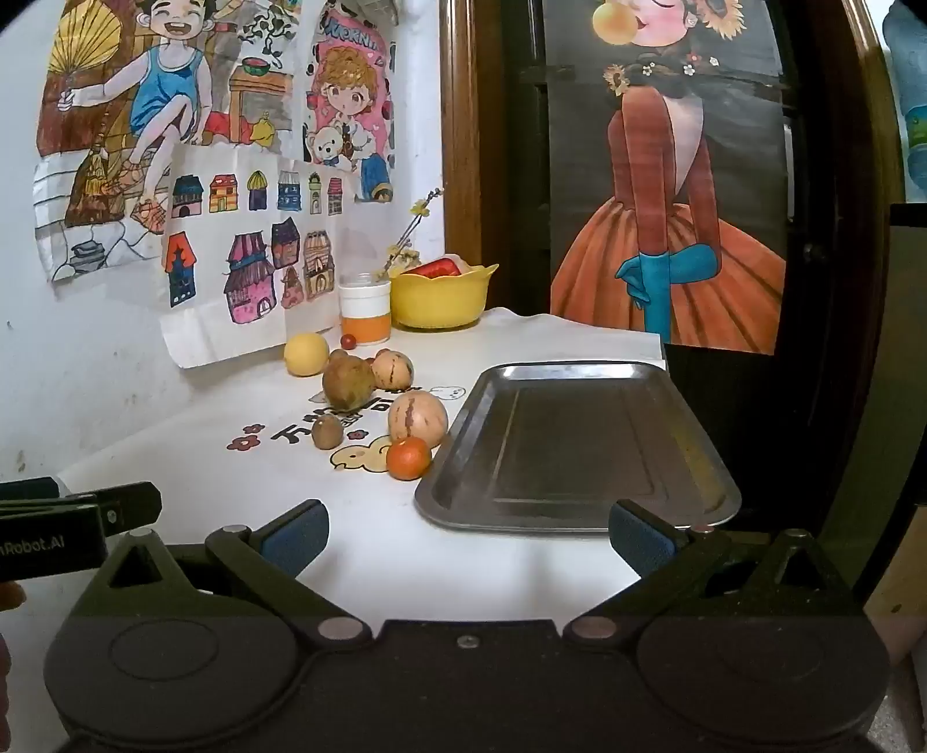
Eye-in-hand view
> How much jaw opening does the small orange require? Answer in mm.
32 mm
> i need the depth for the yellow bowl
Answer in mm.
689 mm
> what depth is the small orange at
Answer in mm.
300 mm
